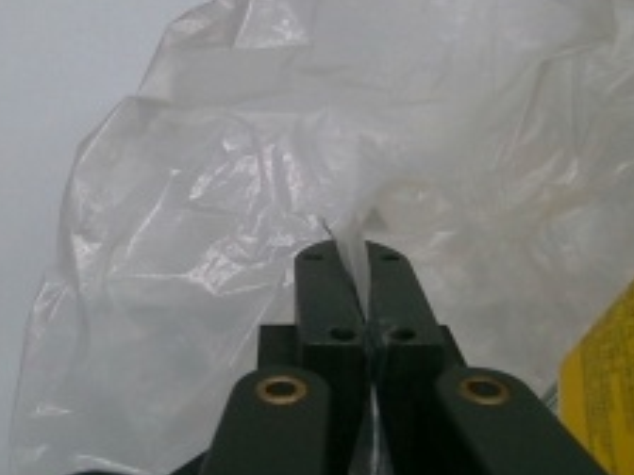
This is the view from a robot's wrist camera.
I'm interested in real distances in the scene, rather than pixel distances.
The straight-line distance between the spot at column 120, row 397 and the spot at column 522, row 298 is 11.3 cm.
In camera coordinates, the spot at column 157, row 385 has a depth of 16.0 cm.
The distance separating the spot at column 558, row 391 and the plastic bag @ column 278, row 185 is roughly 9.4 cm.
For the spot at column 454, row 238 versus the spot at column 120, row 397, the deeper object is the spot at column 454, row 238.
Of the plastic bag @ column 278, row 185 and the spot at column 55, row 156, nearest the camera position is the plastic bag @ column 278, row 185.
